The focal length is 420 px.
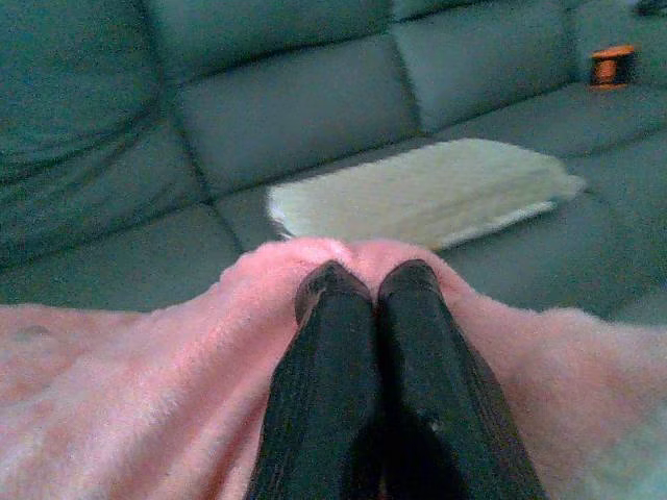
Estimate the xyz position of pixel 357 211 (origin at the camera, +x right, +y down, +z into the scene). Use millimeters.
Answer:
(36, -48, 600)

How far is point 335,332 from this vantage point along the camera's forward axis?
0.221 feet

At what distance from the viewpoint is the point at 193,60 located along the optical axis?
81.7 cm

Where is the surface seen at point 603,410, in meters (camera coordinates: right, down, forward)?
(0.042, 0.026, 0.064)

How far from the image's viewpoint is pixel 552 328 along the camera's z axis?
0.082 metres

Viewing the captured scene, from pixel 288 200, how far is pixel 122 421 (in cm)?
59.9

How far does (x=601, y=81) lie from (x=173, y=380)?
121.9 cm

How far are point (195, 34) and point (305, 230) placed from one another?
0.493 metres

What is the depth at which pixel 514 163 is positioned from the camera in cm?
66.2

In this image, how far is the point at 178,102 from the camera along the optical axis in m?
0.833

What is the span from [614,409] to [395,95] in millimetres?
943

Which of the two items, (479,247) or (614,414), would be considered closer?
(614,414)

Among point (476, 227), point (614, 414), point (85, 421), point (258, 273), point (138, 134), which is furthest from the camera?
point (138, 134)

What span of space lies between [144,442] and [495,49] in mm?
1111

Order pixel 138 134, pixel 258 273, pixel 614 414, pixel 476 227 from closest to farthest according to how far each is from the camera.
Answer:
pixel 614 414 < pixel 258 273 < pixel 476 227 < pixel 138 134

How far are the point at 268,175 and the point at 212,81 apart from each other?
0.712 ft

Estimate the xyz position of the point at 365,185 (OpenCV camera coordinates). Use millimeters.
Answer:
(51, -94, 666)

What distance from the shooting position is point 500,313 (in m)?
0.096

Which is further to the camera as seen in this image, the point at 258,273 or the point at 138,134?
the point at 138,134

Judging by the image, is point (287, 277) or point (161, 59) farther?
point (161, 59)

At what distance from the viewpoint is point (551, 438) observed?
65 mm

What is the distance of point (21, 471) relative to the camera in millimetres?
80

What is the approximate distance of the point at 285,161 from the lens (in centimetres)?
86.2
